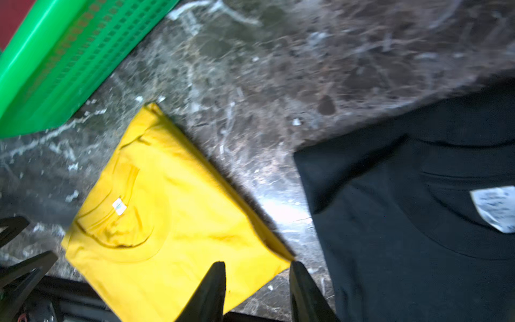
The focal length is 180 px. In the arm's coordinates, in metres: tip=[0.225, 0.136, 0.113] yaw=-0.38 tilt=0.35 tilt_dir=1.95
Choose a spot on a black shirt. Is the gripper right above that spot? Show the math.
Black shirt: pixel (404, 223)
Spot straight below the gripper: (279, 194)
Error right in the picture ≈ 0.110 m
Error up in the picture ≈ -0.008 m
Picture right, in the arm's axes = (cos(yaw), sin(yaw)) = (cos(-0.38), sin(-0.38)) = (0.929, -0.371)
Picture up, in the arm's axes = (-sin(yaw), cos(yaw)) = (0.371, 0.929)
Move = error right * picture right + error up * picture up = 0.110 * (0.929, -0.371) + (-0.008) * (0.371, 0.929) = (0.099, -0.048) m
Goal = tip + move = (0.225, 0.136) + (0.099, -0.048) = (0.324, 0.088) m
Length of the move = sqrt(0.099^2 + (-0.048)^2) = 0.110 m
Lined up (within 0.02 m)? 0.110 >= 0.02, so no
